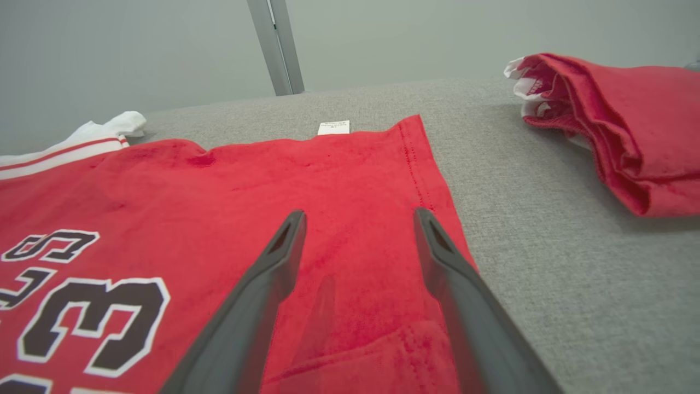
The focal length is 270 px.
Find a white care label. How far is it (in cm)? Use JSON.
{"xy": [331, 127], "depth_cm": 23.8}
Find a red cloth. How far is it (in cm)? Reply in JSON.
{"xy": [630, 107], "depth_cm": 14.0}
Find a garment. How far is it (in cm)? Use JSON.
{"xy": [139, 227], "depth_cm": 15.7}
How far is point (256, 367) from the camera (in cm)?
6.5
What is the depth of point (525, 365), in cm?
5.3
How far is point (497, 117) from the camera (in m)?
0.232
